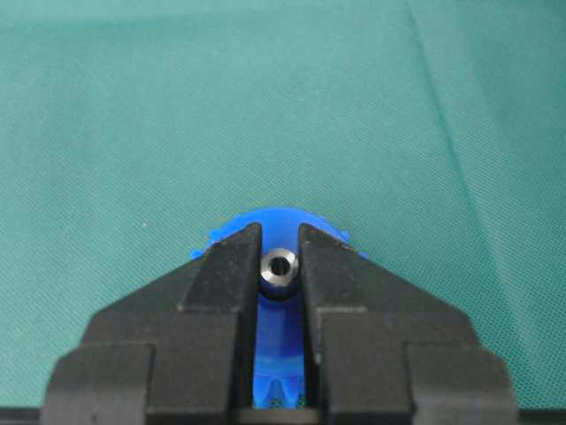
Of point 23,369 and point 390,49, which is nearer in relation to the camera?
point 23,369

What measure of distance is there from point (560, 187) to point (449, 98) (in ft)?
0.199

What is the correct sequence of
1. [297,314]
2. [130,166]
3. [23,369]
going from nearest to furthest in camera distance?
1. [297,314]
2. [23,369]
3. [130,166]

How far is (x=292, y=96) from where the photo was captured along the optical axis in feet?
0.847

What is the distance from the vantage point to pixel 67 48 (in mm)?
271

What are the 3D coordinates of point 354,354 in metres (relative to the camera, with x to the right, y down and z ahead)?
(0.011, 0.020, 0.085)

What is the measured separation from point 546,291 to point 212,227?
0.130 metres

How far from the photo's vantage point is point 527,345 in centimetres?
20.6

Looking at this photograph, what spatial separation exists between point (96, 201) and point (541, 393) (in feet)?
0.593

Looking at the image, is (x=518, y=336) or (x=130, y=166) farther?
(x=130, y=166)

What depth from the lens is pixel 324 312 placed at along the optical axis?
3.95 inches

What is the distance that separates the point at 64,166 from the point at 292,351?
138mm

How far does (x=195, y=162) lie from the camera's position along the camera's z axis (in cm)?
24.2

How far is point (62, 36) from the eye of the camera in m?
0.274

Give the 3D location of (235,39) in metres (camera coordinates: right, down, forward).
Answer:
(-0.021, -0.086, 0.274)

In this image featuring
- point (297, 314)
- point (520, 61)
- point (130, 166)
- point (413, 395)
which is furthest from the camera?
point (520, 61)

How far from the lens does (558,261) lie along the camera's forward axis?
0.726ft

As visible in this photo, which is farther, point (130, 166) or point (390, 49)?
point (390, 49)

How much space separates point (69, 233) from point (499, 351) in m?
0.167

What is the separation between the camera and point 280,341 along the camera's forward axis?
0.514 ft

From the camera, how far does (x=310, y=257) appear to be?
0.125 metres

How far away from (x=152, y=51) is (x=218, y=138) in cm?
6.0

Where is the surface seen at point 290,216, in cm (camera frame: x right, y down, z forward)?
(0.3, -0.1, 17.9)
